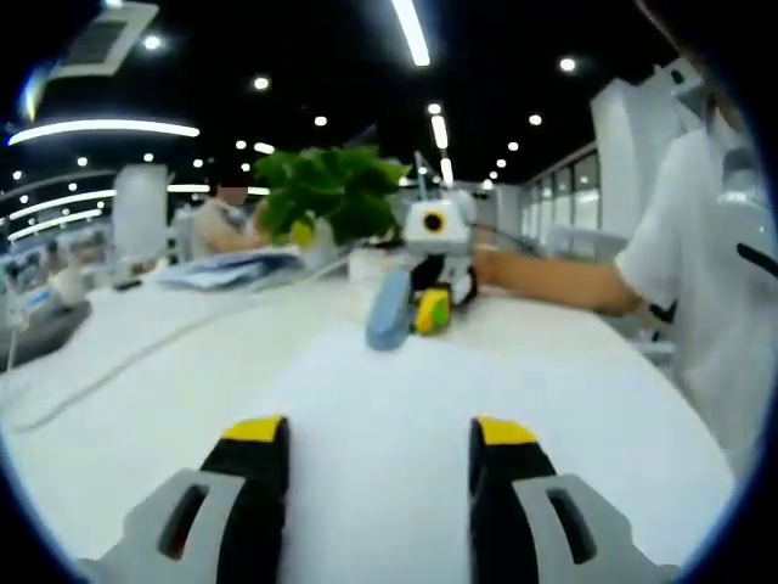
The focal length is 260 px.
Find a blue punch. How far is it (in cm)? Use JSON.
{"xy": [390, 321], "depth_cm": 19.2}
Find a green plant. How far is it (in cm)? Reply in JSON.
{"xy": [344, 187], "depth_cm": 37.3}
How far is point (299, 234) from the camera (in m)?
0.451
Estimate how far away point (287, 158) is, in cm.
37.4
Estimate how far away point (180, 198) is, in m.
3.687
